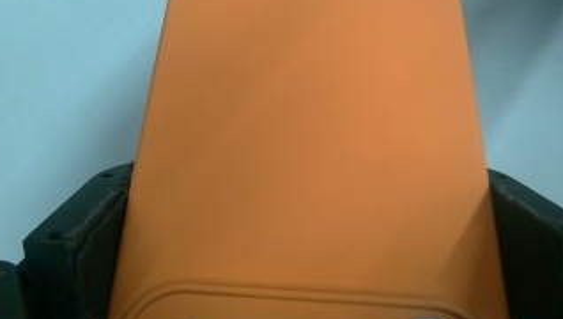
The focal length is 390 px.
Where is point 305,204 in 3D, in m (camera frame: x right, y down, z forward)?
(0.004, 0.008, 0.073)

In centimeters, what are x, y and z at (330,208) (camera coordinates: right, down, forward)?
(0.9, 0.9, 7.3)

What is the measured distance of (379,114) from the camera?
0.079 m

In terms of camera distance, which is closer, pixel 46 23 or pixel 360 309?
pixel 360 309

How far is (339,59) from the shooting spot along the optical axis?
3.25 inches

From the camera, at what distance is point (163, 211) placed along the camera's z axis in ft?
0.234

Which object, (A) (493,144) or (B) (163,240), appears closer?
(B) (163,240)

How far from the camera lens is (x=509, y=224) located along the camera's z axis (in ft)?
0.237

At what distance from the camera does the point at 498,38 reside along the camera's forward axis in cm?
20.8

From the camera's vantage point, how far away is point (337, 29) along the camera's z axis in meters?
0.085

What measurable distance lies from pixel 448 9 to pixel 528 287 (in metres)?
0.059

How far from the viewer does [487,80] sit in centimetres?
19.9

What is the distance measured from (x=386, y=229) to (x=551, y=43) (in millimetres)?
199

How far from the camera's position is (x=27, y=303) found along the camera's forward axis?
0.059 m

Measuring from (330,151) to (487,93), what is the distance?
15.6 cm

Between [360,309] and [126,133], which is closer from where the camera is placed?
[360,309]

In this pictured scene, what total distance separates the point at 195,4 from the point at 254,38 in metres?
0.016

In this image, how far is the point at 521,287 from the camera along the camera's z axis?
7.0cm

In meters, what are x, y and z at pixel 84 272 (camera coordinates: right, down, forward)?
(-0.031, 0.018, 0.059)

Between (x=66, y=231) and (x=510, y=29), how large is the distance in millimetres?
232

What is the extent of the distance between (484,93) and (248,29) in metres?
0.156
